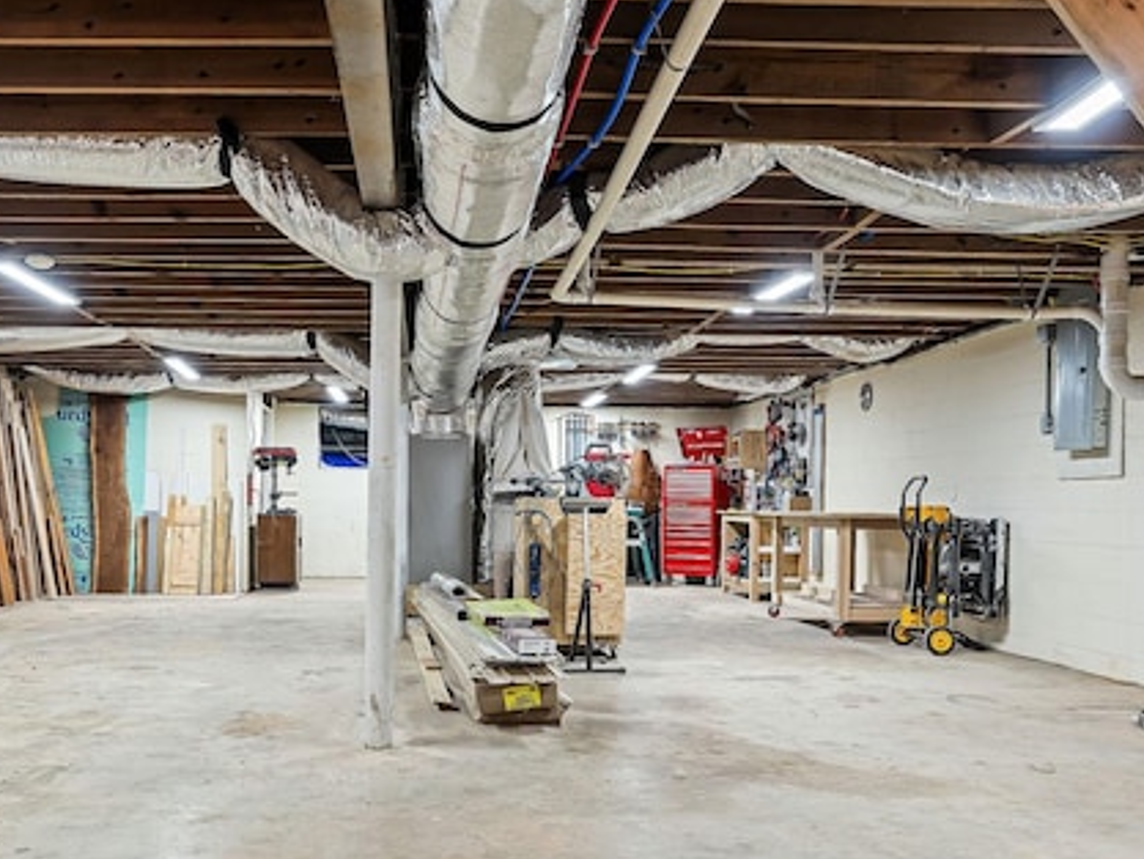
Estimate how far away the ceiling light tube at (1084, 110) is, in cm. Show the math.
Edges: (1040, 133), (1116, 85)
Real size: about 31.3 cm
Apparent size = sqrt((1116 - 1040)^2 + (133 - 85)^2) = 90 px
Focal length: about 980 px
Distance from the camera = focal length * real size / apparent size = 980 * 31.3 / 90 = 340.8 cm
